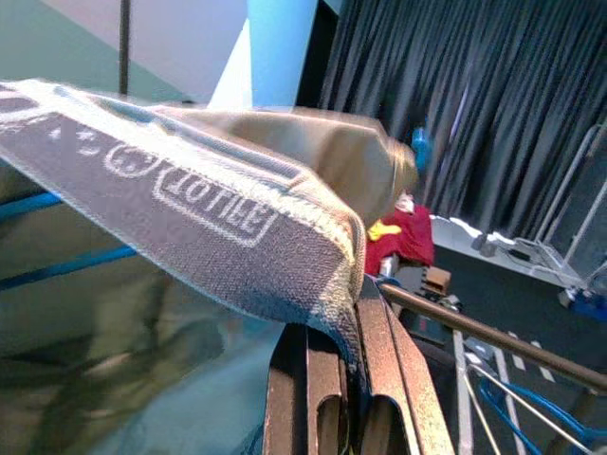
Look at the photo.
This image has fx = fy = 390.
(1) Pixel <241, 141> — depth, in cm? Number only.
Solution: 12.8
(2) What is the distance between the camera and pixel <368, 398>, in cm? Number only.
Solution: 6.8
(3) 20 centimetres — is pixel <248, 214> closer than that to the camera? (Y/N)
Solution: Y
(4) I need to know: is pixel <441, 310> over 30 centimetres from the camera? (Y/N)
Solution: Y
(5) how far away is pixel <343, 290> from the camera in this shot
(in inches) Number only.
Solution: 3.1
